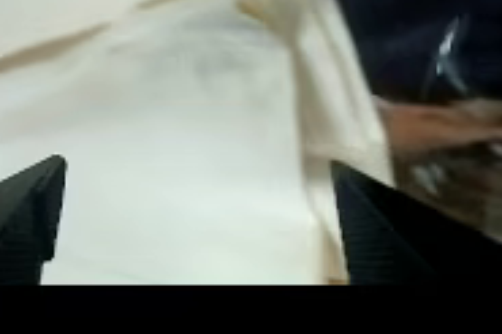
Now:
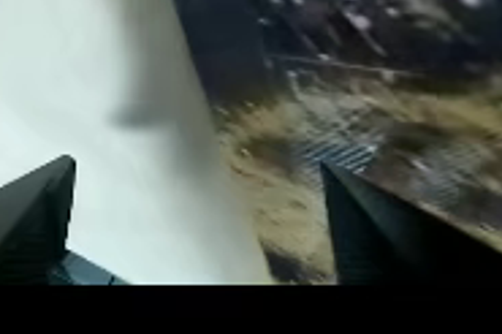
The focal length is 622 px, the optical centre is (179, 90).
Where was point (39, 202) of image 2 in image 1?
on the gripper
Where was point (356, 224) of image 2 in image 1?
on the gripper
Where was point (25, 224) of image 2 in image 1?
on the gripper
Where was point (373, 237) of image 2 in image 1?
on the gripper
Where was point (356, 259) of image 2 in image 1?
on the gripper
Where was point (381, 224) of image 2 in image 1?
on the gripper
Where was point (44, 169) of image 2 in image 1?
on the gripper
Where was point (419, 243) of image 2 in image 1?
on the gripper
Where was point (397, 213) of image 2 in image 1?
on the gripper
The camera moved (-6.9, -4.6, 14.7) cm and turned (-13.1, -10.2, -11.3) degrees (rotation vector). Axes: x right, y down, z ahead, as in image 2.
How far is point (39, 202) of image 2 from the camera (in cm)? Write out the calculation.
Same point in image 1: it moves with the camera, so can't triangulate
Estimated depth ≈ 13.6 cm
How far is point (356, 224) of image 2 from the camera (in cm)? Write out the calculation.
Same point in image 1: it moves with the camera, so can't triangulate
Estimated depth ≈ 14.0 cm
